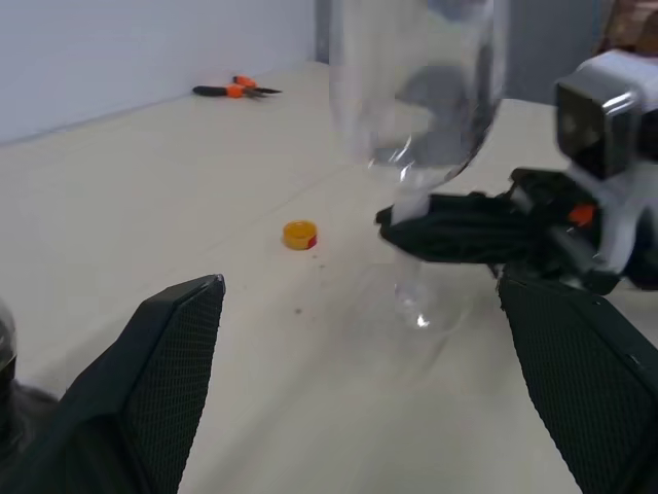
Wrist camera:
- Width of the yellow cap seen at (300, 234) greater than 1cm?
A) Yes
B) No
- A
